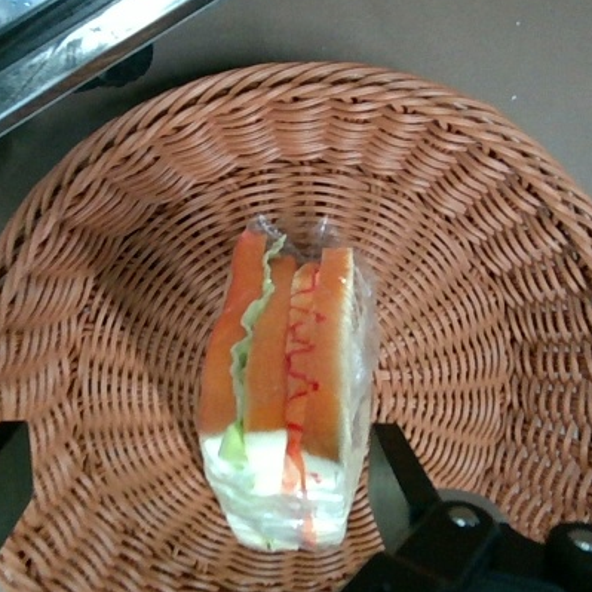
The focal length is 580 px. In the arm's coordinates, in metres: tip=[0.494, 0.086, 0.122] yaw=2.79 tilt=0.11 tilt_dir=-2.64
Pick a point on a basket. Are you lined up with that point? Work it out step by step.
Basket: at (512, 376)
Spot straight below the gripper: (204, 429)
Error right in the picture ~ 0.155 m
Error up in the picture ~ -0.023 m (measured in the arm's xy plane; from this camera angle, the point appears above the landing spot)
Picture right, in the arm's axes = (cos(yaw), sin(yaw)) = (cos(2.79), sin(2.79)) = (-0.939, 0.344)
Picture up, in the arm's axes = (-sin(yaw), cos(yaw)) = (-0.344, -0.939)
Move = error right * picture right + error up * picture up = 0.155 * (-0.939, 0.344) + (-0.023) * (-0.344, -0.939) = (-0.138, 0.075) m
Target = tip + move = (0.494, 0.086) + (-0.138, 0.075) = (0.356, 0.161) m
Distance to move = sqrt((-0.138)**2 + 0.075**2) = 0.157 m
Lined up (within 0.02 m)? 0.157 >= 0.02, so no
